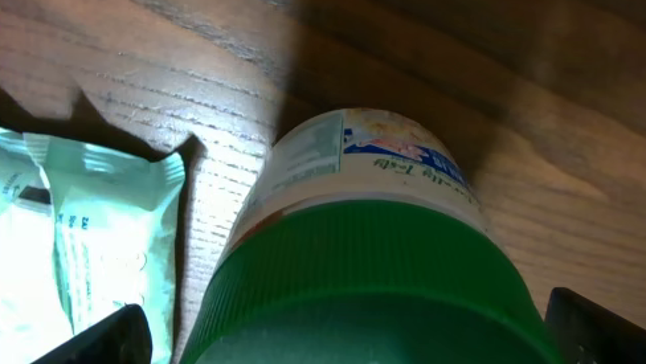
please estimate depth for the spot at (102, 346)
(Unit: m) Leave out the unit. 0.07
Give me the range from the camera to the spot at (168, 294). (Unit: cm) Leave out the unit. 15
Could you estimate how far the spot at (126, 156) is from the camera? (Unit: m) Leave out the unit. 0.13
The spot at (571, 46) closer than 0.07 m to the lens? No
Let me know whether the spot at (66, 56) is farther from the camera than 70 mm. Yes
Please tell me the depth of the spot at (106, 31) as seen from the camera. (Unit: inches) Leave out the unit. 5
